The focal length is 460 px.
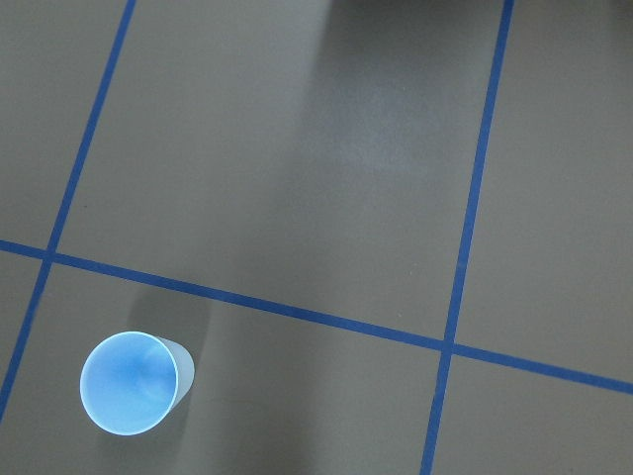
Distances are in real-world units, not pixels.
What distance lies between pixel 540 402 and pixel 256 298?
0.287m

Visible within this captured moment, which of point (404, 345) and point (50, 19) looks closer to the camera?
point (404, 345)

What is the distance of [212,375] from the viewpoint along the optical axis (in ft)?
1.425

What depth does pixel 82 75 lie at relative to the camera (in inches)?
19.27

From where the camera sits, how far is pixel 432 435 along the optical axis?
0.425 meters

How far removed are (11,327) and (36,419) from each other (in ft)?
0.300

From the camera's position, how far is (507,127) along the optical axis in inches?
18.79

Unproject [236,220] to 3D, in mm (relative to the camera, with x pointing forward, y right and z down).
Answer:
(461, -81, -16)

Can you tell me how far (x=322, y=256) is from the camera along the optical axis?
45.4cm

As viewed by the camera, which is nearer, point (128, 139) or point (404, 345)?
point (404, 345)

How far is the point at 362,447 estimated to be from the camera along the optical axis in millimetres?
423

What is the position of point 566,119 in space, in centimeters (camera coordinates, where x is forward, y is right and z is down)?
(47.9, 26.2, -12.3)

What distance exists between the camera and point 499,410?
42.9 centimetres

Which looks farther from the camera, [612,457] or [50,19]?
[50,19]

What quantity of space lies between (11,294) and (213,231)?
0.207 m

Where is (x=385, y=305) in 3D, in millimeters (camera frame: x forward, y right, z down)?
(446, 67, 68)

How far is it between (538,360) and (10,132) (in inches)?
22.96

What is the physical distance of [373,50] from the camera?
493 millimetres

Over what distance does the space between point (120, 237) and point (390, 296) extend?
0.276m

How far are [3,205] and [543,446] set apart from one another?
1.900 ft

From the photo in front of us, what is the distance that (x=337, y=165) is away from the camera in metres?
0.471
